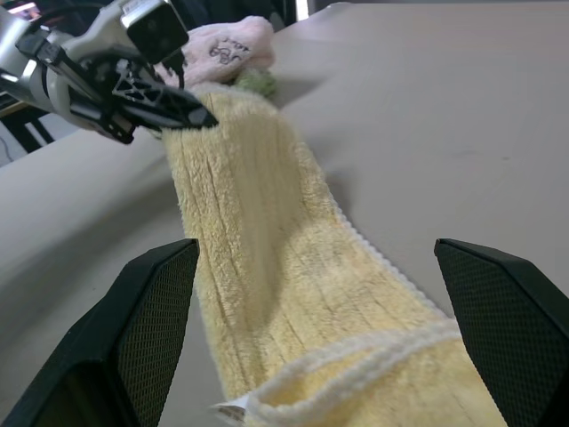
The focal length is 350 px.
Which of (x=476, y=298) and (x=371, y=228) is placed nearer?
(x=476, y=298)

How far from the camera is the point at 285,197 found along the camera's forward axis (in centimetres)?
25.8

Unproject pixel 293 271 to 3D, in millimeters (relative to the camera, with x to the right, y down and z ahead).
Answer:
(9, 36, 225)

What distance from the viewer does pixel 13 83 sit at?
10.91 inches

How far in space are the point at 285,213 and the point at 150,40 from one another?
0.170m

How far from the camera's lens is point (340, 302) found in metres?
0.202

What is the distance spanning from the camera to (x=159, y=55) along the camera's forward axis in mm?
276

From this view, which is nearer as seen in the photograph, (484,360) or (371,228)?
(484,360)

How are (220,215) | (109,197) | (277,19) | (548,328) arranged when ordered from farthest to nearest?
(277,19), (109,197), (220,215), (548,328)

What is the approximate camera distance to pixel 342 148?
0.334 m

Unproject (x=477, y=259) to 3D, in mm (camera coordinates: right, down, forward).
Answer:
(47, 11, 83)

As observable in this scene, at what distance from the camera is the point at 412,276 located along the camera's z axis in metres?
0.214

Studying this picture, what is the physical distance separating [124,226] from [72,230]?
0.210ft

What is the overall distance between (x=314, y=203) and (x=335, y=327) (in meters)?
0.102

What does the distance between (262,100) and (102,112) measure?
122 mm

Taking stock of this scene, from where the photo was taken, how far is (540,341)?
63 millimetres

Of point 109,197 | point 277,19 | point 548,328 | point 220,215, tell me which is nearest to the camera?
point 548,328

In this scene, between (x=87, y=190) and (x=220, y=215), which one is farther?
(x=87, y=190)

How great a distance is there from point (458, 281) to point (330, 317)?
113 mm

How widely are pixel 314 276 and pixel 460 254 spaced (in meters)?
0.134

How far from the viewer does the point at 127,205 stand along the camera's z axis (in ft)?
1.186

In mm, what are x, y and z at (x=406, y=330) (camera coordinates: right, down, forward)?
(64, 58, 174)

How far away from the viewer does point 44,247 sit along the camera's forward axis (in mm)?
341
